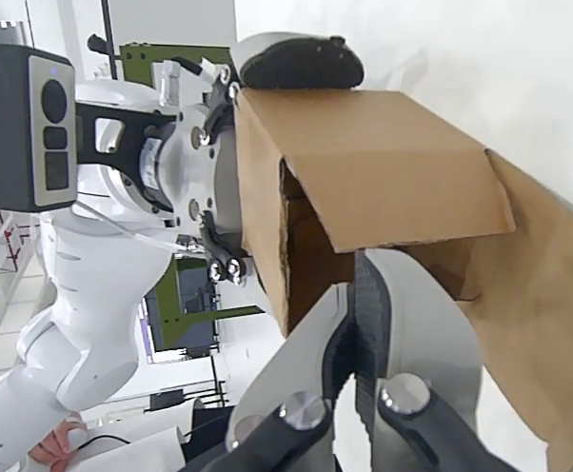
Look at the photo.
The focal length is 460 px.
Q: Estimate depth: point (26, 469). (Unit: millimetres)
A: approximately 773 millimetres
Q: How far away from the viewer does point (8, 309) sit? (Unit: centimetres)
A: approximately 599.0 centimetres
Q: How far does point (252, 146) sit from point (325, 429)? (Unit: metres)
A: approximately 0.132 metres
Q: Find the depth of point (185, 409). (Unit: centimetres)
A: approximately 94.9 centimetres
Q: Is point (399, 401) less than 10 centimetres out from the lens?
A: yes
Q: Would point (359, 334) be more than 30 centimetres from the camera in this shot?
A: no
